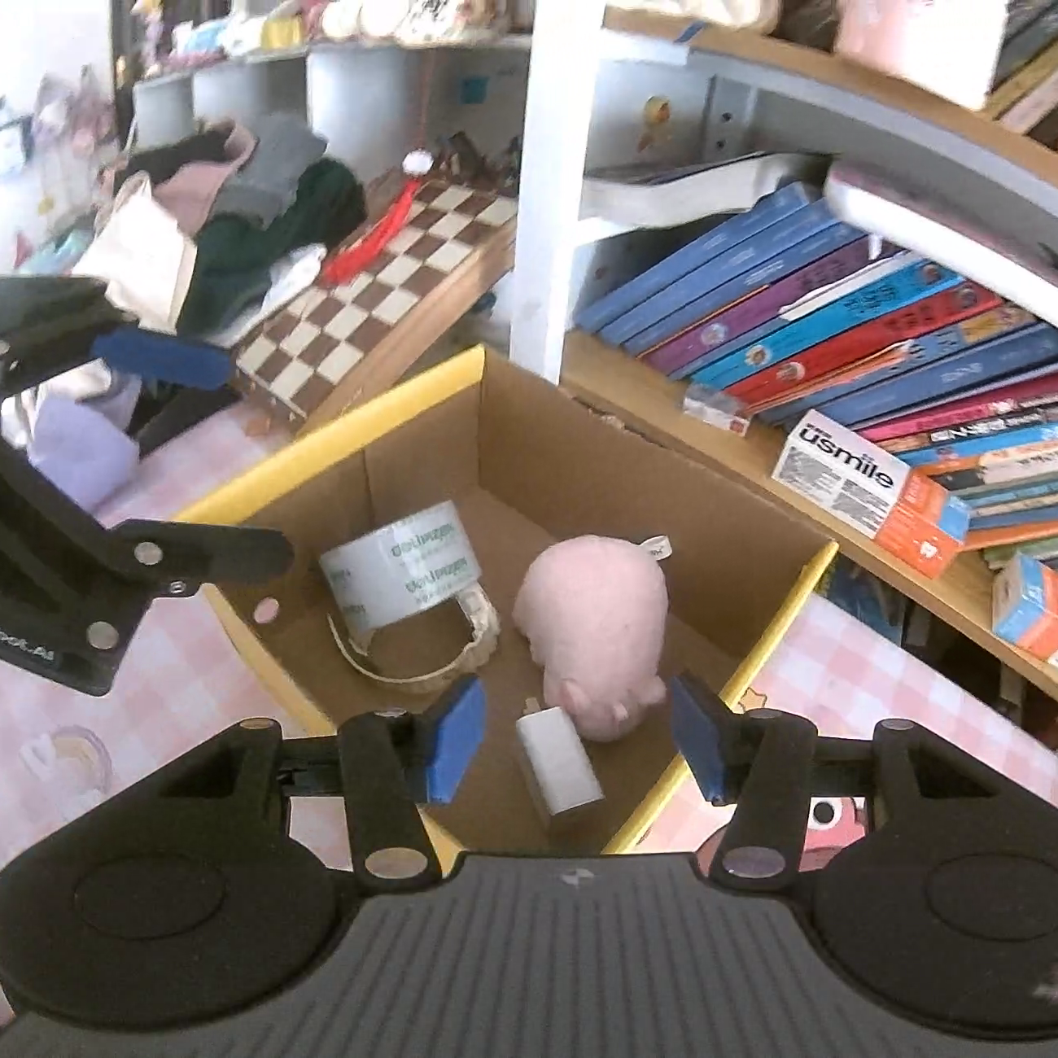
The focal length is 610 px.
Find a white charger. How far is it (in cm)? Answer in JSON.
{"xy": [558, 761], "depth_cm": 26.3}
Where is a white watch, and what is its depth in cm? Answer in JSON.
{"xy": [431, 663], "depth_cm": 33.2}
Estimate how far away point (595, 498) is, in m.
0.36
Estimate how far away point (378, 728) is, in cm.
8.7
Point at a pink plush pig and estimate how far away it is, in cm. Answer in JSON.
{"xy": [594, 618], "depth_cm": 28.9}
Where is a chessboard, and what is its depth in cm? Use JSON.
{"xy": [382, 286], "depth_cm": 43.7}
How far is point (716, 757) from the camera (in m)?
0.09
